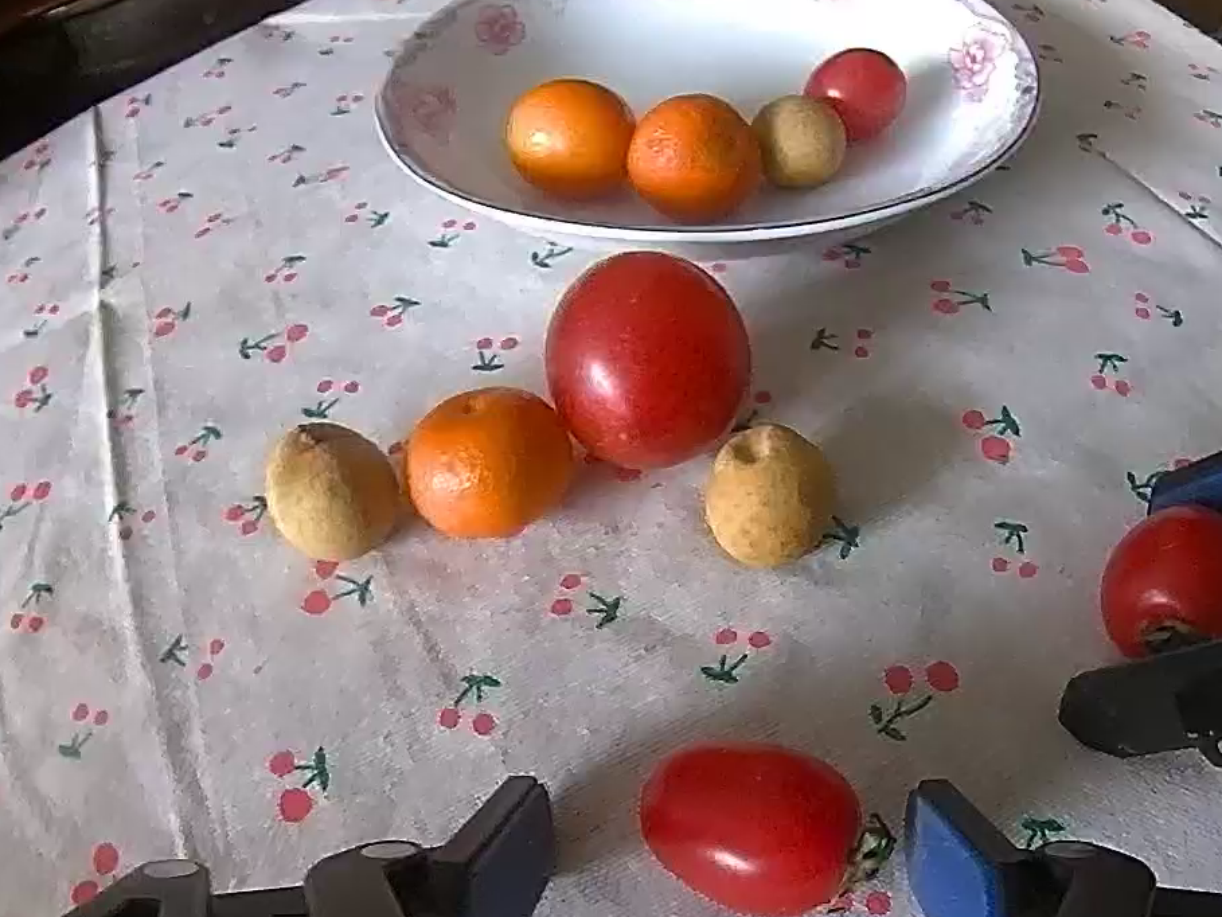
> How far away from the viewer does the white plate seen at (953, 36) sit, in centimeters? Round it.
27 centimeters.
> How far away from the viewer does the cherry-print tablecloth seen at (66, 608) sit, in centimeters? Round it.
19 centimeters.
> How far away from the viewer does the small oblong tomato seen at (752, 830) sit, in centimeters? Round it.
14 centimeters.
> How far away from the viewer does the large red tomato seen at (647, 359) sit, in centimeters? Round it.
18 centimeters.
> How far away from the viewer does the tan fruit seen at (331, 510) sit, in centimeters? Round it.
18 centimeters.
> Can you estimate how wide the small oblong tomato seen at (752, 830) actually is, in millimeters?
33 millimeters.
